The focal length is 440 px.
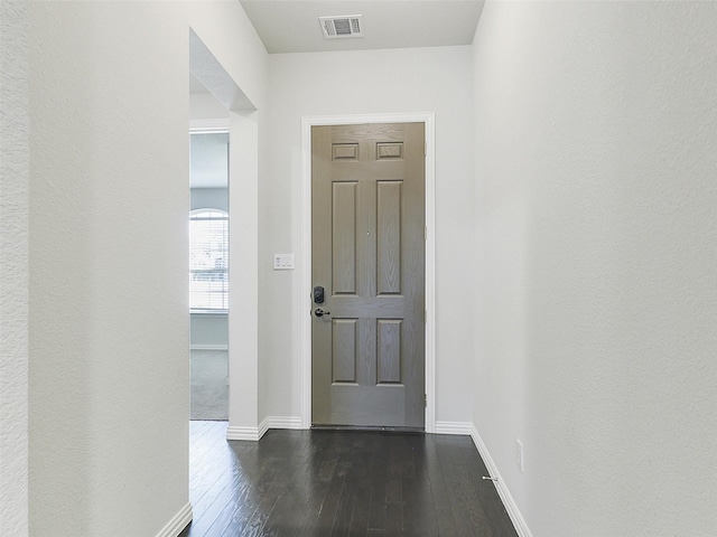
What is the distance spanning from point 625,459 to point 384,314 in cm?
216

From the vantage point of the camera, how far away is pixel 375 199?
312 cm

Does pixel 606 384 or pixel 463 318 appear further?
pixel 463 318

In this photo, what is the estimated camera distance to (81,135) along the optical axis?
1279 millimetres

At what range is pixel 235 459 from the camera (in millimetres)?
2600

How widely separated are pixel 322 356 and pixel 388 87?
1967mm

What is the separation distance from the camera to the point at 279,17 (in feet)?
8.95

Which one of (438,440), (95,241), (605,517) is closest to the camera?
(605,517)

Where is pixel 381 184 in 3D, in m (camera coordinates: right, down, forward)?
(0.16, -0.60, 3.12)

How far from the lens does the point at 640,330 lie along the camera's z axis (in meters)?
0.95

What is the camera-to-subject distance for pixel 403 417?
10.2 ft

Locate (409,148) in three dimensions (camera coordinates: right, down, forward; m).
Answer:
(0.36, -0.85, 3.11)

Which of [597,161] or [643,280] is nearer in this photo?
[643,280]

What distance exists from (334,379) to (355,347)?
0.92ft

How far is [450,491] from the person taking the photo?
2.21 m

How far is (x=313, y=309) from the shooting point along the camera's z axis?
3.16 meters

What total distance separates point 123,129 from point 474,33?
238 centimetres

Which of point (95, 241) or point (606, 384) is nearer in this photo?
point (606, 384)

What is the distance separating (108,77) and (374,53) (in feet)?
7.10

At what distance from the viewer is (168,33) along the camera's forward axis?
5.77 feet

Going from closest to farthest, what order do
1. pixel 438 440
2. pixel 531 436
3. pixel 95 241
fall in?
pixel 95 241
pixel 531 436
pixel 438 440

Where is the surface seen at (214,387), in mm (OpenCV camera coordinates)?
(-1406, 1165, 4316)

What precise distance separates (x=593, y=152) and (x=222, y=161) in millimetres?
4979
